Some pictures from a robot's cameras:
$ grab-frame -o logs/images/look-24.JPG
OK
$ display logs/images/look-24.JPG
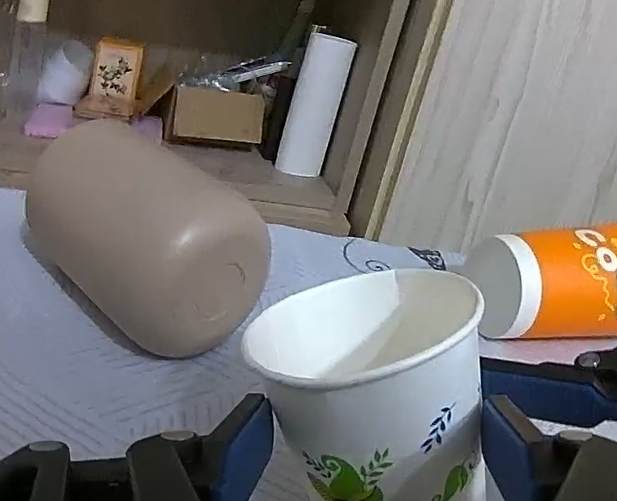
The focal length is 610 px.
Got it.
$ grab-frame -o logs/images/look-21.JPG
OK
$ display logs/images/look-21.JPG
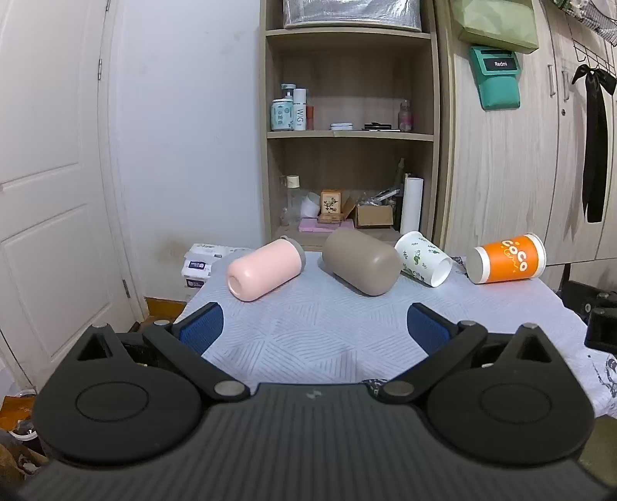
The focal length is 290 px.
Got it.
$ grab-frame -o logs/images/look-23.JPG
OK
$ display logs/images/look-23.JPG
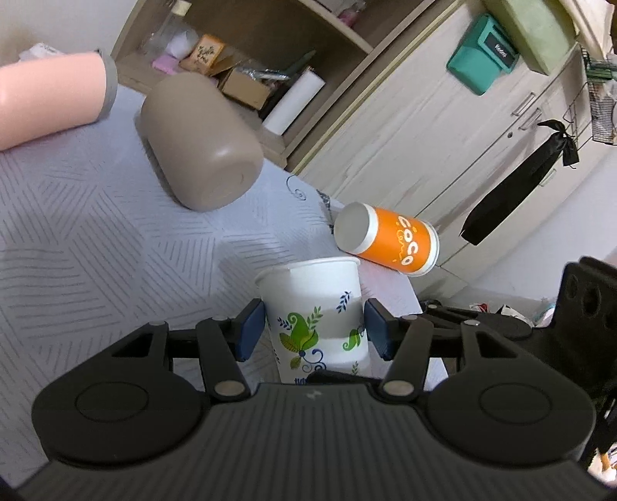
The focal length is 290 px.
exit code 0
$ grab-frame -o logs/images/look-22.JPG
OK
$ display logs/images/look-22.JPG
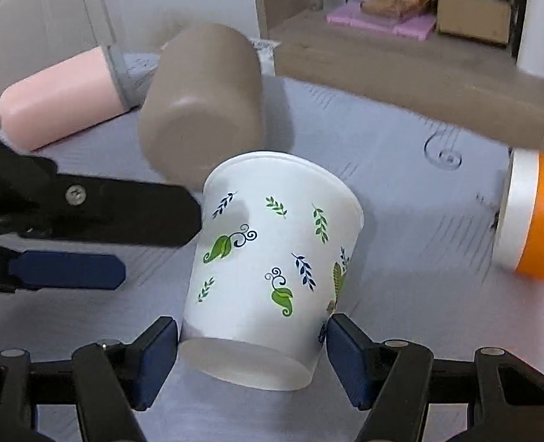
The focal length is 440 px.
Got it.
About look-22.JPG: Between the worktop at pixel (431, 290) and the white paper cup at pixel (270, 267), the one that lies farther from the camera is the worktop.
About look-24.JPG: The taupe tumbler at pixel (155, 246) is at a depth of 21.2 cm.
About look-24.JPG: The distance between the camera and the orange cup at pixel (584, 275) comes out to 30.9 cm.
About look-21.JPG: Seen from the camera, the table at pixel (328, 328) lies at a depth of 32.1 cm.
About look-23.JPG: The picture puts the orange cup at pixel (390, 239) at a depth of 31.5 cm.
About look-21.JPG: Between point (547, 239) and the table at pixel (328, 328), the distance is 81.5 cm.
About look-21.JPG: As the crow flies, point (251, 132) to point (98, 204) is 78.0 cm.
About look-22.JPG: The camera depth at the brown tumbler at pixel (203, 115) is 21.7 cm.
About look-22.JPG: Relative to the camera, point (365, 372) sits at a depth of 9.8 cm.
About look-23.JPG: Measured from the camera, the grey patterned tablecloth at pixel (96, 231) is 13.4 cm away.
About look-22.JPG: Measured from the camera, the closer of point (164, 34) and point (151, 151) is point (151, 151).
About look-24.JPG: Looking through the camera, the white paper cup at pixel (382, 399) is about 12.0 cm away.
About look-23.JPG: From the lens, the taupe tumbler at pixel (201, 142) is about 16.7 cm away.
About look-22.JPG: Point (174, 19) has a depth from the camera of 121.6 cm.
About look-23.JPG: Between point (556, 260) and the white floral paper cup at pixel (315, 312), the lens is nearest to the white floral paper cup at pixel (315, 312).
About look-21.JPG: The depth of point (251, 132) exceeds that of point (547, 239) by 37.1 cm.
